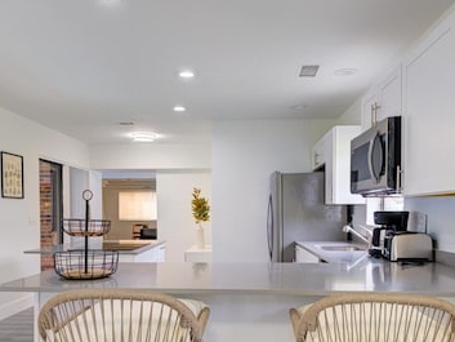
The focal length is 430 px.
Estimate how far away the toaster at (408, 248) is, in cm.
252.1
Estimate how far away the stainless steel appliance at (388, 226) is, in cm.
290.4
